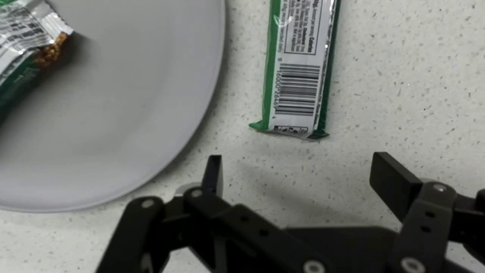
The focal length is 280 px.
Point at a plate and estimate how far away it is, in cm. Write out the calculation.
Location: (151, 98)
Edges: (17, 106), (208, 106)
Size in pixels = 208 - 17 = 191 px
Physical size ≈ 13.4 cm
Depth = focal length * physical size / size in pixels = 280 * 13.4 / 191 = 19.6 cm
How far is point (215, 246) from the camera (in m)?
0.10
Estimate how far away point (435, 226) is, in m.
0.08
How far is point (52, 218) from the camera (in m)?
0.22
